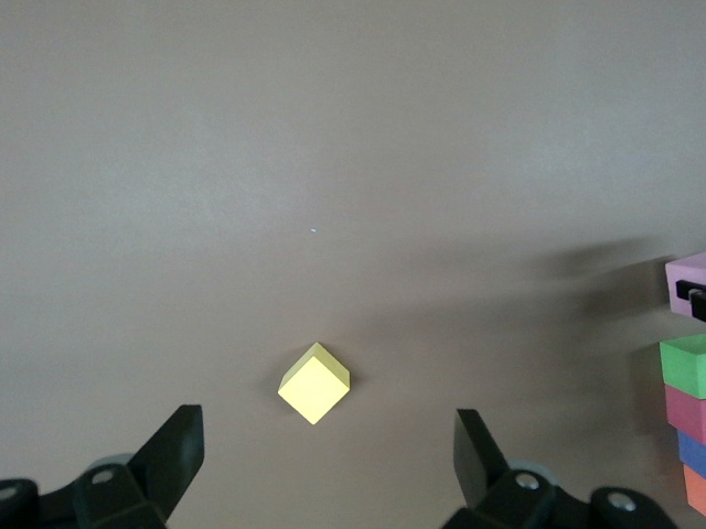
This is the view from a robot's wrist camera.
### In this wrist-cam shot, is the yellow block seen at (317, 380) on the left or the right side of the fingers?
Left.

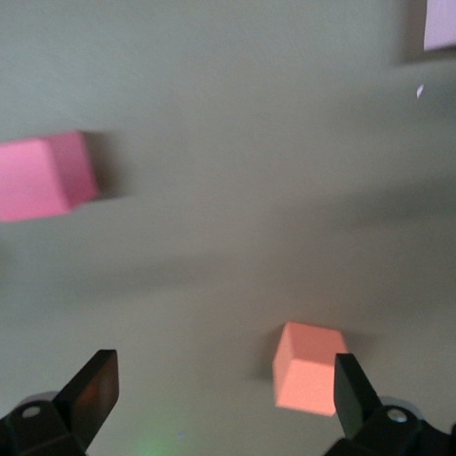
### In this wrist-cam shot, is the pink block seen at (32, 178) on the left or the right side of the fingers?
Left.

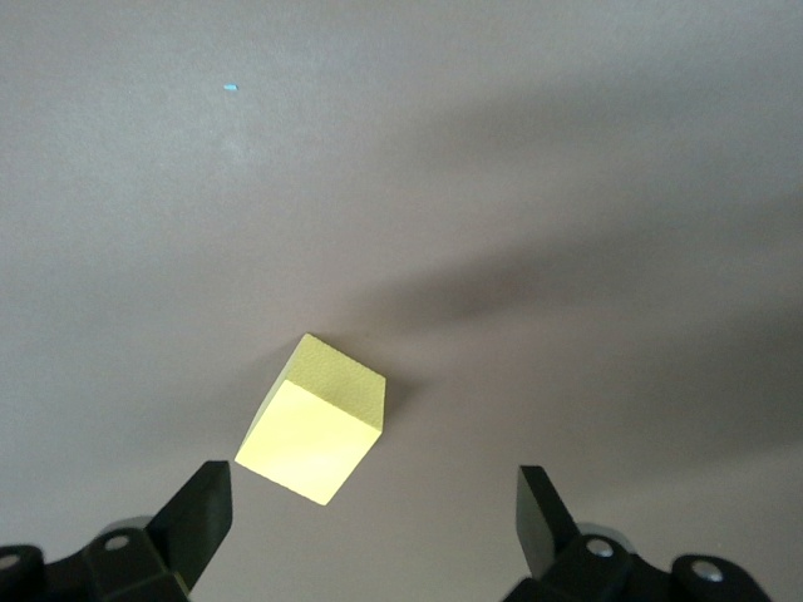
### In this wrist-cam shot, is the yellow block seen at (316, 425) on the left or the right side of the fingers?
Left.

